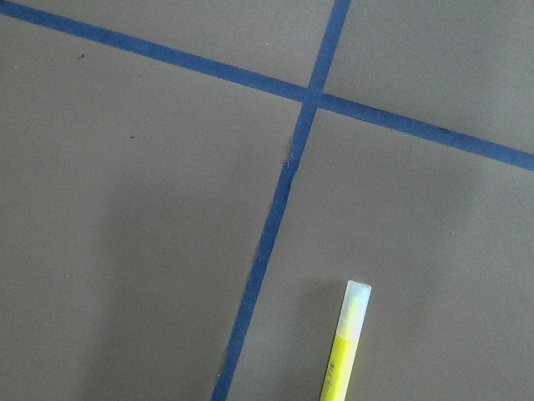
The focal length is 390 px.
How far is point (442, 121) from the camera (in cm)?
25.3
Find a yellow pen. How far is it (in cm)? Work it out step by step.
Location: (356, 291)
Edges: (334, 340), (356, 345)
Span in pixels = √((356 − 334)² + (345 − 340)²) = 23 px
True span ≈ 1.5 cm
Distance from the camera = focal length × true span / span in pixels = 390 × 1.5 / 23 = 25.4 cm
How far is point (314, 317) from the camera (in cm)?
26.3
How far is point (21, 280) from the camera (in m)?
0.272
